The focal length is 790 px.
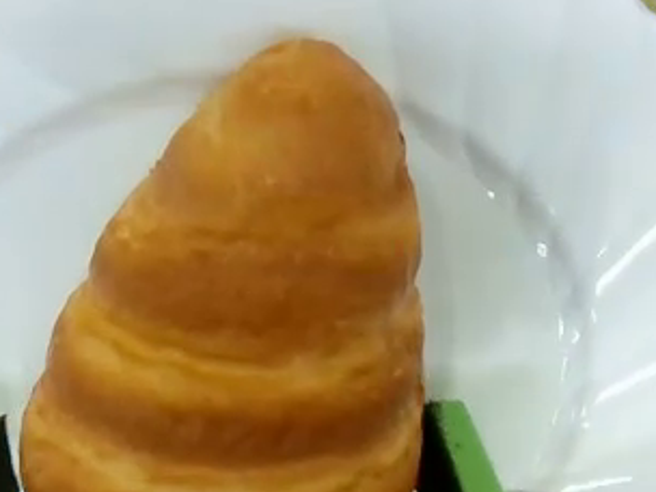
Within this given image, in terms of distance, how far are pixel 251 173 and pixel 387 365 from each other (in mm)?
31

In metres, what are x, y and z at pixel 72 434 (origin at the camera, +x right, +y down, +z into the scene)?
(-0.034, 0.026, 0.101)

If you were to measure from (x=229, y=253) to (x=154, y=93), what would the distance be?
0.164 feet

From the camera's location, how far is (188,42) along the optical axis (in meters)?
0.130

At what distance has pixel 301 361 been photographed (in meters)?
0.100

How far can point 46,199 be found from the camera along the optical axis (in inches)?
5.65

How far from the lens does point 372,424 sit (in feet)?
0.341

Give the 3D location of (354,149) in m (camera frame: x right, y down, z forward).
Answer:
(0.004, -0.012, 0.101)

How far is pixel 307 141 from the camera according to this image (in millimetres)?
99

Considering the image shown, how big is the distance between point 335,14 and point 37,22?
51 mm

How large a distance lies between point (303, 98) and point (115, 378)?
0.044m

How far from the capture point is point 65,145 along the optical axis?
0.454 feet

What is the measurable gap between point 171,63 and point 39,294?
56 millimetres

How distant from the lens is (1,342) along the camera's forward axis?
15.6 centimetres

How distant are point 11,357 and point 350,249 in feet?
0.305

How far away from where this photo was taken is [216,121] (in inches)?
4.00

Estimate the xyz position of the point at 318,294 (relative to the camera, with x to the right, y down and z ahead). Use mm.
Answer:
(-1, 6, 100)

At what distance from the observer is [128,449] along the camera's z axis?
0.323 feet
